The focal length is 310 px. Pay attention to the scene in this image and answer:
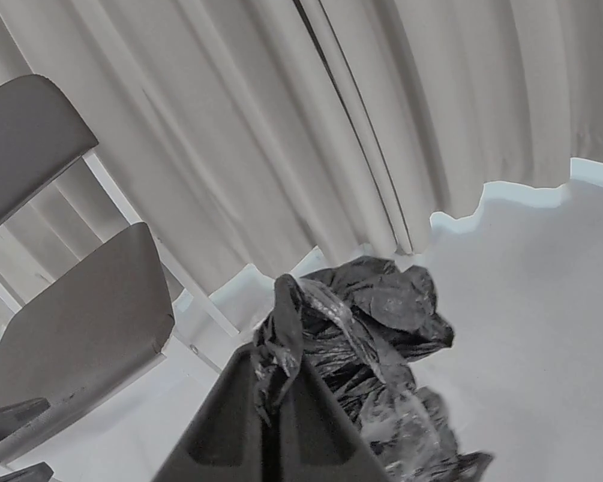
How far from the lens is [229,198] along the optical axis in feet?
2.409

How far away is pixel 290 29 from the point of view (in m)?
0.450

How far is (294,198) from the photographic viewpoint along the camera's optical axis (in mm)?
760

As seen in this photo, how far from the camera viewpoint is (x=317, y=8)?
42.3 cm

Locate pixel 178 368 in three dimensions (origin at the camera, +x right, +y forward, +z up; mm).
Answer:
(-139, 340, -154)

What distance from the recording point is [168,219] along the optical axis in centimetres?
80.9

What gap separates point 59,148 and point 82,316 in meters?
0.317

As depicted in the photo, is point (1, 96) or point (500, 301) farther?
point (500, 301)

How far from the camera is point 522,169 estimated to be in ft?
2.291

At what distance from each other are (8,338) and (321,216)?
70.1cm

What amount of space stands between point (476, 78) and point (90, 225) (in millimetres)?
1082

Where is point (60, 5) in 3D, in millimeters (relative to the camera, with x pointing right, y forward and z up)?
(-561, 458, 534)

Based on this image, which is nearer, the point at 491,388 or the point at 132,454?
the point at 491,388

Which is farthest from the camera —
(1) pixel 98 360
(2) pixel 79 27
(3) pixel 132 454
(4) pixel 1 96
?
(3) pixel 132 454

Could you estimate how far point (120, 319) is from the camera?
0.324 metres

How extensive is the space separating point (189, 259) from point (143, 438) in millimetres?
511

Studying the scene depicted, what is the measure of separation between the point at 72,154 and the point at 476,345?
84.3cm

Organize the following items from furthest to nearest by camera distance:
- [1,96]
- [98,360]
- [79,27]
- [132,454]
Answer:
1. [132,454]
2. [79,27]
3. [1,96]
4. [98,360]

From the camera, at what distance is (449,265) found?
722mm

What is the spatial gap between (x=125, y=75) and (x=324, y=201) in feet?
1.901

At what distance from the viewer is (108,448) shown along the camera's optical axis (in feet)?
2.247

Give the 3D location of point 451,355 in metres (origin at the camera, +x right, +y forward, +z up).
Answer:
(0.292, 0.578, -0.227)
